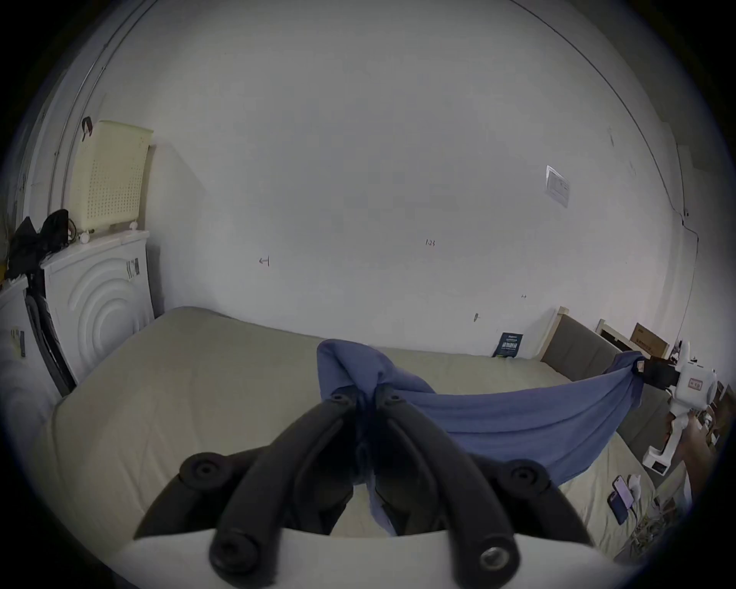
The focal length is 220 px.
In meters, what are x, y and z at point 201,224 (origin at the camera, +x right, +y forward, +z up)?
(-0.724, 0.731, 0.309)

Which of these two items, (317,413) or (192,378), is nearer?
(317,413)

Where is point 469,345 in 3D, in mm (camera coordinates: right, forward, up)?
(512, 1011, -256)

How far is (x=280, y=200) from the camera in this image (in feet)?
2.420

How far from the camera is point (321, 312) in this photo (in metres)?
0.896

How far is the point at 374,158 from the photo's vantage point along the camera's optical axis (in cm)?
70.9

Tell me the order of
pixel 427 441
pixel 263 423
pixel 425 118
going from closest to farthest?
pixel 427 441 < pixel 263 423 < pixel 425 118

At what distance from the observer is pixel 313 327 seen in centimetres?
91.4

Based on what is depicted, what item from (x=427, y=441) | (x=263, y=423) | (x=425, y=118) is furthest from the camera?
(x=425, y=118)

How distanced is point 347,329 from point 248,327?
0.426 meters

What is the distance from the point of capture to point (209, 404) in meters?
0.410

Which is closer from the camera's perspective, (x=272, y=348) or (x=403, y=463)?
(x=403, y=463)

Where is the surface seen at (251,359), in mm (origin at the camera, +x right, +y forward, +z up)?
(-386, 633, -212)

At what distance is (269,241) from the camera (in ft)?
2.581

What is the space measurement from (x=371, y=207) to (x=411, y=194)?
162 millimetres

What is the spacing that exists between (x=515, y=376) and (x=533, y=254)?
60.4 centimetres

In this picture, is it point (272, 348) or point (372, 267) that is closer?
point (272, 348)

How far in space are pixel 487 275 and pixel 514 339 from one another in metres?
0.466

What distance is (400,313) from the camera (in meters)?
0.921

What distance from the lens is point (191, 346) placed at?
57.2cm

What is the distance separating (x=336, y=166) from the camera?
0.711m

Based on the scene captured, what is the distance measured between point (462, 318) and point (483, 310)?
0.394 feet

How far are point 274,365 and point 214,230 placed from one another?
2.041 feet
